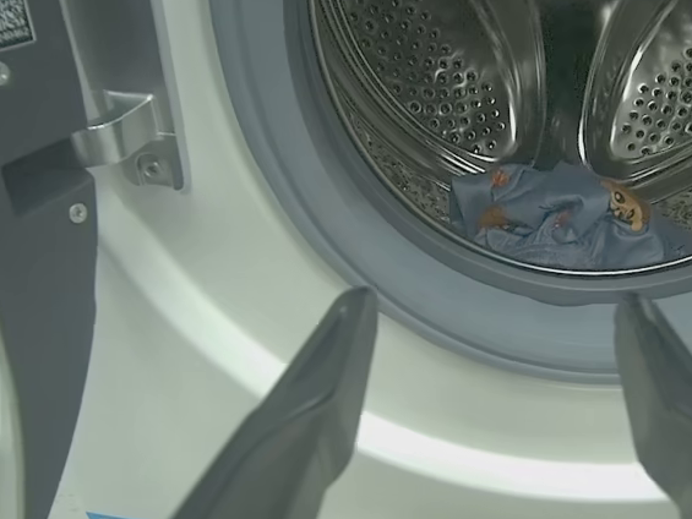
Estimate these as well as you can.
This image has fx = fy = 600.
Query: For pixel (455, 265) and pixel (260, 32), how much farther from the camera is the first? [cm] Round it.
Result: About 10 centimetres further away.
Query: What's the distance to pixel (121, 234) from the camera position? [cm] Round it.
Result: 31 centimetres, roughly.
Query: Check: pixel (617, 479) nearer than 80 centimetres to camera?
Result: yep
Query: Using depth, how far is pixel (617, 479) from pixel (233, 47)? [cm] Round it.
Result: It's about 31 centimetres.
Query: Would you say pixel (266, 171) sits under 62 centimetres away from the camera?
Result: yep
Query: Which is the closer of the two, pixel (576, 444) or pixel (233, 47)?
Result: Should be pixel (233, 47).
